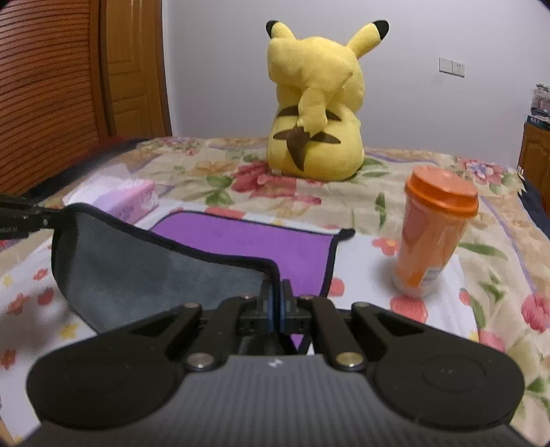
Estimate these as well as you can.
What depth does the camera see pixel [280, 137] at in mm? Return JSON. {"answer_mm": 564}
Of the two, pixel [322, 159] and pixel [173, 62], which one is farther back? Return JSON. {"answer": "pixel [173, 62]"}
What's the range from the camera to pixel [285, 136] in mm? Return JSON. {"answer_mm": 555}
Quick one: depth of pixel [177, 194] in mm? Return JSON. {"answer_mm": 561}
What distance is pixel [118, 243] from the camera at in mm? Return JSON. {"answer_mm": 186}
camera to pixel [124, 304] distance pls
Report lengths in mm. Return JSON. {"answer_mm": 184}
